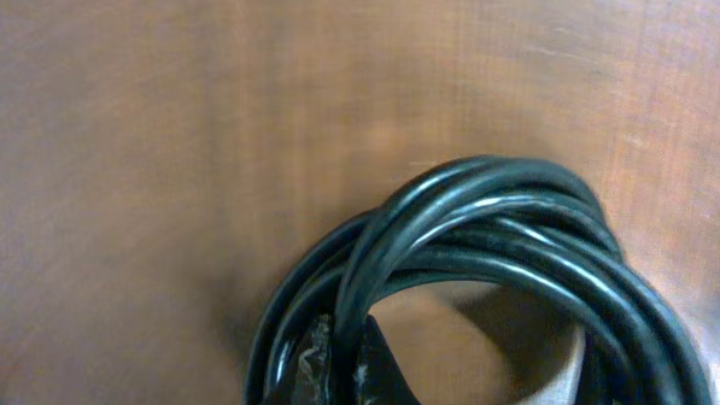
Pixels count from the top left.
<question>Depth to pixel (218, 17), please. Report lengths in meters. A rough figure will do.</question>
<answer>0.11 meters.</answer>
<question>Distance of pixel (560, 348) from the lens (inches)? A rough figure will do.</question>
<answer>5 inches.</answer>
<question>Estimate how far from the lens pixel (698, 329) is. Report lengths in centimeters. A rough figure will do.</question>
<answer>11 centimeters.</answer>
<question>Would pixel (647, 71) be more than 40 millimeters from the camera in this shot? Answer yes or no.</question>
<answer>Yes.</answer>
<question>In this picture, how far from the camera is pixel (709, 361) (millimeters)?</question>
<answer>113 millimeters.</answer>
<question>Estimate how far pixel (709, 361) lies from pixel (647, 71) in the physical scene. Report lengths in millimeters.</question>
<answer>84 millimeters.</answer>
